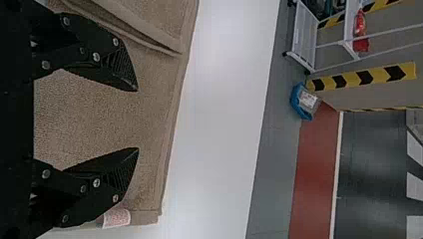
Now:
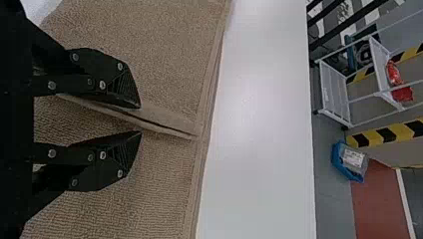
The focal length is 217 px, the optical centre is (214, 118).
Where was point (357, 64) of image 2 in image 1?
[332, 9]
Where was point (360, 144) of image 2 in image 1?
[317, 88]
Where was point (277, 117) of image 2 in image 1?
[244, 49]
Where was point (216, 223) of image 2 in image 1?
[190, 122]
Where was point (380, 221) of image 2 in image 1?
[317, 151]
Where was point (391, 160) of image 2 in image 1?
[337, 104]
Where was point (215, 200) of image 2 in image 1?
[190, 107]
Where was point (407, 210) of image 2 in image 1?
[339, 144]
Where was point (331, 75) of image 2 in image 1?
[306, 17]
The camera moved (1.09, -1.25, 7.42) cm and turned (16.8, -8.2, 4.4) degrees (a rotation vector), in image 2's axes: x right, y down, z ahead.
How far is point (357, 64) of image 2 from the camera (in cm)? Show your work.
In image 1: (332, 9)
Lens distortion: small
Without the rotation = (332, 9) rotated by (-16.8, 8.2, -4.4) degrees = (354, 65)
Shift in x = 354 − 357 = -3 px, too small to triangulate
Depth by eye ≈ 213.0 cm
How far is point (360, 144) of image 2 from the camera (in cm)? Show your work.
In image 1: (317, 88)
Lens distortion: small
Without the rotation = (317, 88) rotated by (-16.8, 8.2, -4.4) degrees = (357, 143)
Shift in x = 357 − 360 = -3 px, too small to triangulate
Depth by eye ≈ 185.6 cm
